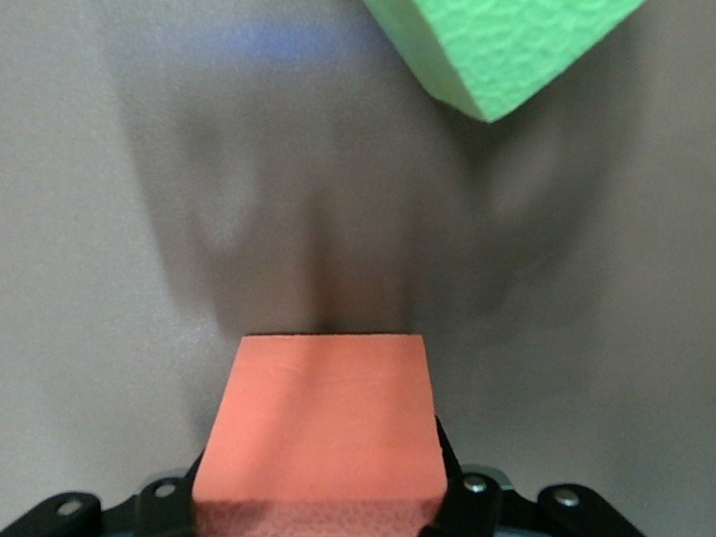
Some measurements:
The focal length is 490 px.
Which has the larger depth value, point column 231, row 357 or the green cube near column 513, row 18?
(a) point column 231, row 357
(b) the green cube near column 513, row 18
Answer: (a) point column 231, row 357
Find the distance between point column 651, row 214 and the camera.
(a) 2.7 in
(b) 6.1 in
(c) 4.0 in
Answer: (b) 6.1 in
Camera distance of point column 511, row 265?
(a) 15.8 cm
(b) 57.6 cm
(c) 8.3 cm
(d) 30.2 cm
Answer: (a) 15.8 cm
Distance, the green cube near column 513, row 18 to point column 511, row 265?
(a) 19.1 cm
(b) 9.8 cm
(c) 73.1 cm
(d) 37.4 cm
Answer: (b) 9.8 cm
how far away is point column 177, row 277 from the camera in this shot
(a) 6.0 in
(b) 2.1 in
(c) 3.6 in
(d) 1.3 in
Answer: (a) 6.0 in
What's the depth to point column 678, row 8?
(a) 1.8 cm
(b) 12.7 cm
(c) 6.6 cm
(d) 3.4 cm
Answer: (b) 12.7 cm
